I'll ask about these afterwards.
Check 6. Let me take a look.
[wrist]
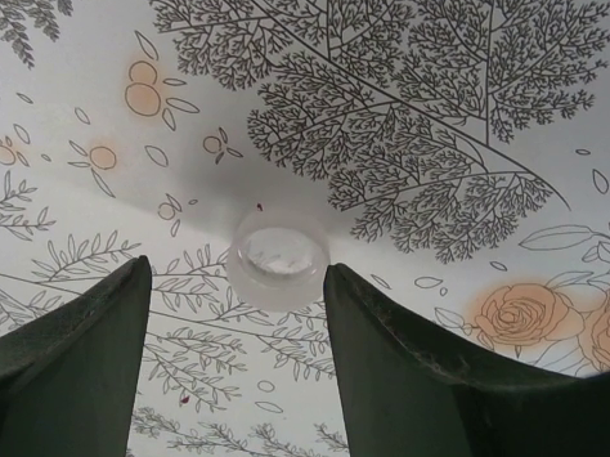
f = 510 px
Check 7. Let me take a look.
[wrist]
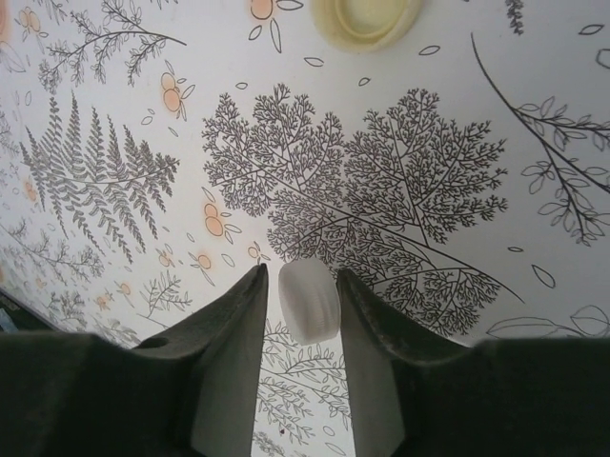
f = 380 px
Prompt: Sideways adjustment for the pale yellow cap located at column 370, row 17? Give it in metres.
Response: Just about 0.021 m to the right.

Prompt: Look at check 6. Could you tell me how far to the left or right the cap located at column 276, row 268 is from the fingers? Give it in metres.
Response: Close to 0.013 m to the right.

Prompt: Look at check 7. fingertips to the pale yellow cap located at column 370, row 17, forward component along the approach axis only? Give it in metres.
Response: That'd be 0.039 m.

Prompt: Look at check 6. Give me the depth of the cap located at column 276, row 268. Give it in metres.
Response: Estimated at 0.172 m.

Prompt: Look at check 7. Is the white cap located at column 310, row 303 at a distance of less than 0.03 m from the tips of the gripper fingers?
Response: Yes

